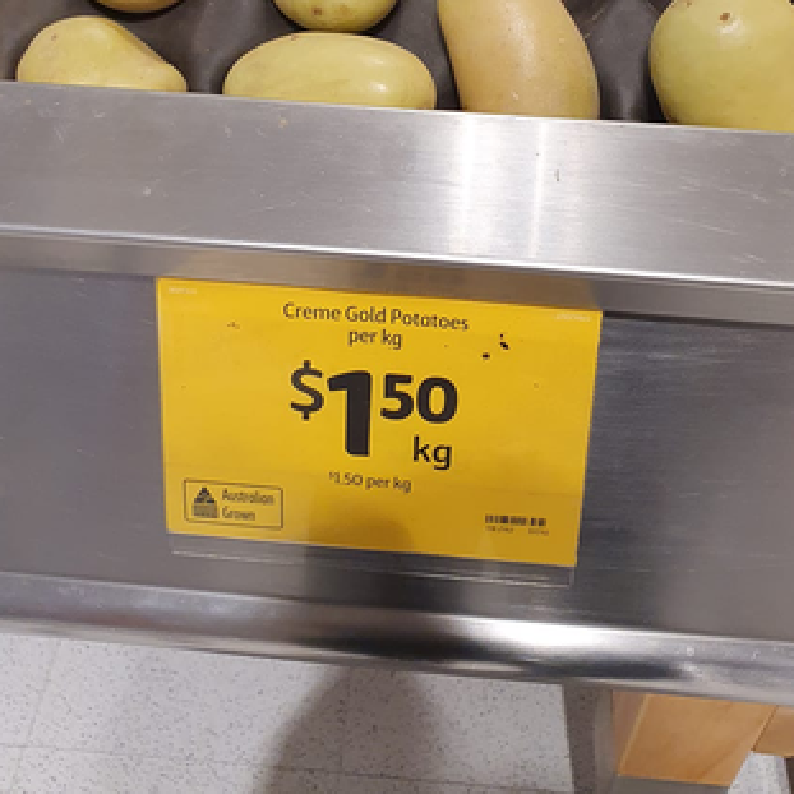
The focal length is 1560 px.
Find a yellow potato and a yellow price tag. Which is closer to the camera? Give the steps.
Yellow potato: pixel (333, 72), depth ≈ 76.8 cm
Yellow price tag: pixel (374, 419), depth ≈ 63.0 cm
Comparison: 63.0 < 76.8
Closer to the camera: yellow price tag
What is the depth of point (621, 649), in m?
0.679
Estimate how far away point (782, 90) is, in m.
0.760
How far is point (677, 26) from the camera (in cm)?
77.1
